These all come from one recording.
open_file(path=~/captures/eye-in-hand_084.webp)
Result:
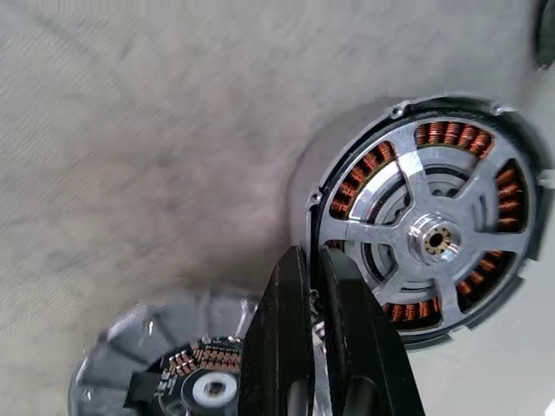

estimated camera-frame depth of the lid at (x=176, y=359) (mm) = 100
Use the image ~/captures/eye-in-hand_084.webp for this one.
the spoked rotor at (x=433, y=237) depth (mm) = 107
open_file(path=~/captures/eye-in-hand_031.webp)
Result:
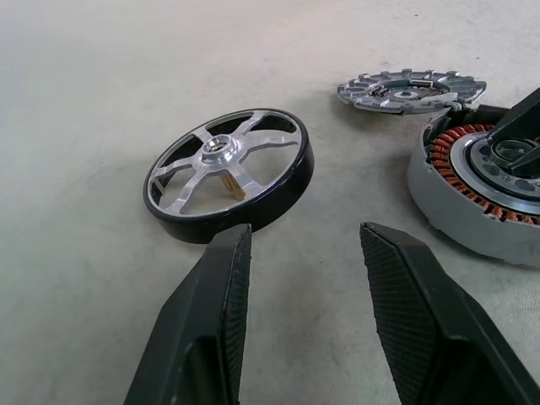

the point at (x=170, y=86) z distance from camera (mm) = 255
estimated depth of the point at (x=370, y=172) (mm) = 183
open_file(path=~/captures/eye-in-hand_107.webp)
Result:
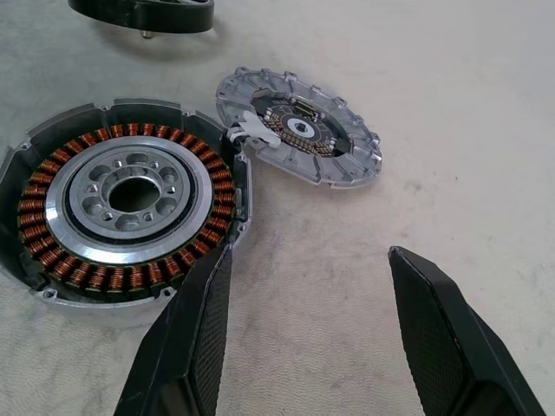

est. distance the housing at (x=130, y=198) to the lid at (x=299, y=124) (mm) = 89
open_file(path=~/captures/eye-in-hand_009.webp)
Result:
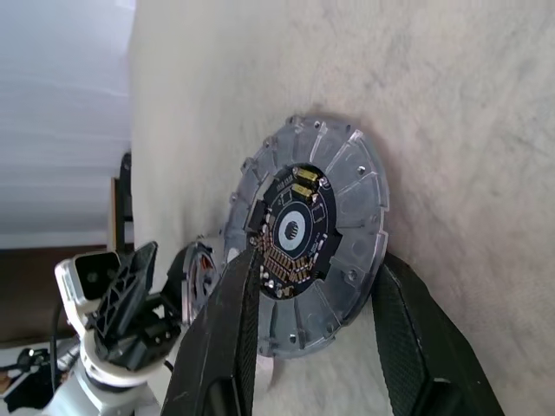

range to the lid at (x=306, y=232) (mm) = 125
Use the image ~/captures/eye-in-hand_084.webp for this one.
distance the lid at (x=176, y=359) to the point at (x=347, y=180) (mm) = 72
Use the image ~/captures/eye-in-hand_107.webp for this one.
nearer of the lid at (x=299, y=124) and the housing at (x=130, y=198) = housing
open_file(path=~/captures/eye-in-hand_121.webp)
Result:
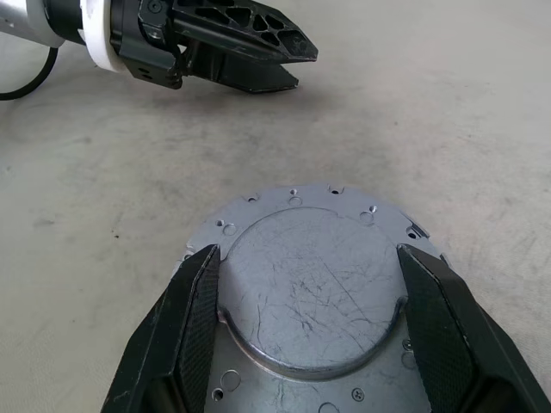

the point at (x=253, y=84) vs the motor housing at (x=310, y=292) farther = point at (x=253, y=84)
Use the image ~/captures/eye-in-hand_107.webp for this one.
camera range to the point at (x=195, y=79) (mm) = 202
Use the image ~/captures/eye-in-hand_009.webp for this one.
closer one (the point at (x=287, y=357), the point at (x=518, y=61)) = point at (x=518, y=61)
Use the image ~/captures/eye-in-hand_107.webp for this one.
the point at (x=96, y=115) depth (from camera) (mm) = 141
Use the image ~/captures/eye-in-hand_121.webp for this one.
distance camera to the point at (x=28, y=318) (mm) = 132
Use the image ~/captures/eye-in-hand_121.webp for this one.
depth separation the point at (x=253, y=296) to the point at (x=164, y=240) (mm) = 55
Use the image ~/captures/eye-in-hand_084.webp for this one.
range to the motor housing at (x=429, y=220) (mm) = 102
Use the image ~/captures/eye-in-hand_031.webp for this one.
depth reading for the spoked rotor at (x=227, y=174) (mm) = 153
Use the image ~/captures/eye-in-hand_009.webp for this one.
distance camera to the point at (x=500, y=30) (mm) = 81
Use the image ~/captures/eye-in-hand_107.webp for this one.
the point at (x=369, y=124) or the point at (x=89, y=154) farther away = point at (x=369, y=124)
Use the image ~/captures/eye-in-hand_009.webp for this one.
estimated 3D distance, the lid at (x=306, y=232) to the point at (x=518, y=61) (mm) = 78
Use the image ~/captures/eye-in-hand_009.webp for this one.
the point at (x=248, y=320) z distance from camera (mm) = 72
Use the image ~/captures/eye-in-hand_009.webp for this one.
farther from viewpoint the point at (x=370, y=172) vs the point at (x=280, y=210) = point at (x=280, y=210)
